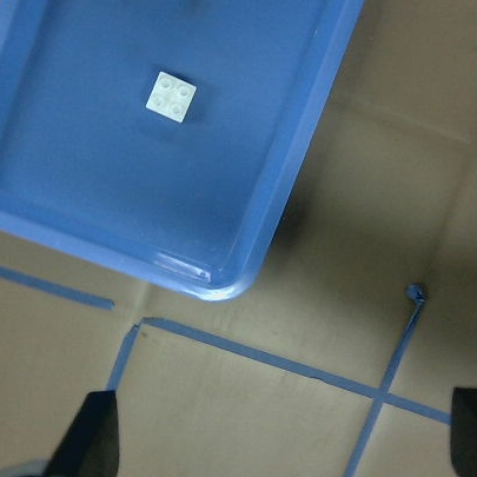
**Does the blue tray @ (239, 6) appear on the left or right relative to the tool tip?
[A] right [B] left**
[B] left

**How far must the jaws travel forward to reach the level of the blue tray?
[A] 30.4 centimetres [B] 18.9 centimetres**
[A] 30.4 centimetres

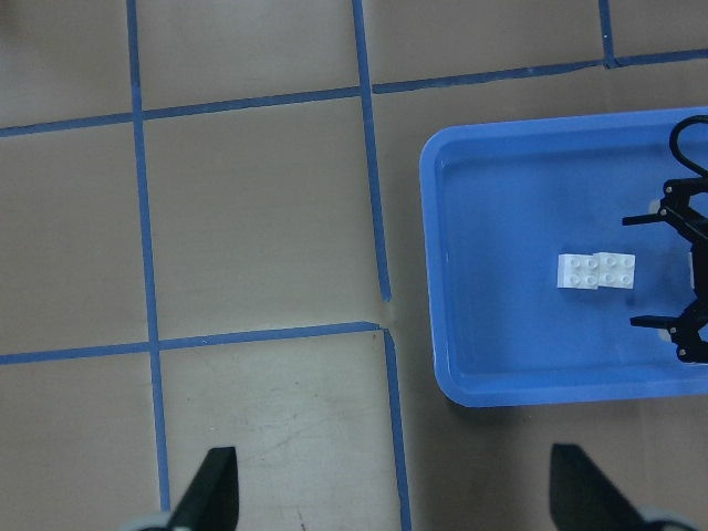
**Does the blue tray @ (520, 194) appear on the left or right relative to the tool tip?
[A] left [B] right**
[B] right

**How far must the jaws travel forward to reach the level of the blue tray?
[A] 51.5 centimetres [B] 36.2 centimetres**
[B] 36.2 centimetres

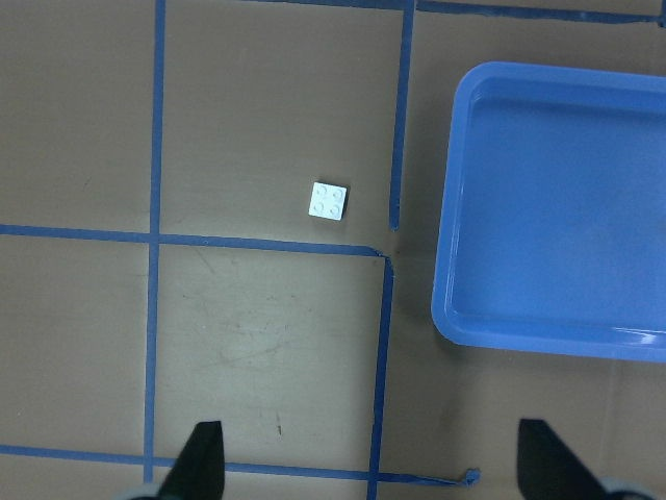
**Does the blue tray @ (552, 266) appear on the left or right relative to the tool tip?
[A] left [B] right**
[B] right

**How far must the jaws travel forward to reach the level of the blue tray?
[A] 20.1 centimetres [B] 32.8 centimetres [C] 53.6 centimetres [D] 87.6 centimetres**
[B] 32.8 centimetres

